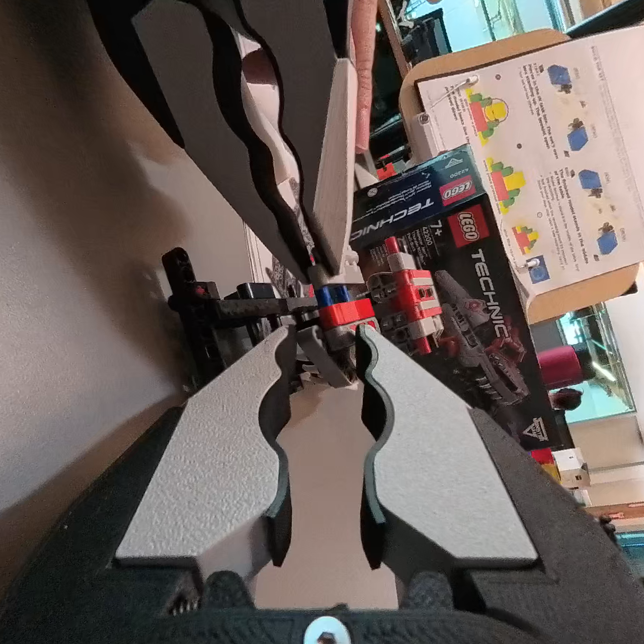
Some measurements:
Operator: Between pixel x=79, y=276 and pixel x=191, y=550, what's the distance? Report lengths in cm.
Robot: 11.3
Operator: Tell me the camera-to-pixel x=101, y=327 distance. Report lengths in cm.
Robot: 14.0
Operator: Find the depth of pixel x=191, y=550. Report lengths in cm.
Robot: 6.0
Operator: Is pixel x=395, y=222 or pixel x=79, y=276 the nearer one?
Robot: pixel x=79, y=276
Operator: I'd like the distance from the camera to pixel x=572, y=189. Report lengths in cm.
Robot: 51.1
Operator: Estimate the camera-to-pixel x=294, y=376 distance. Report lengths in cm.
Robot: 19.8
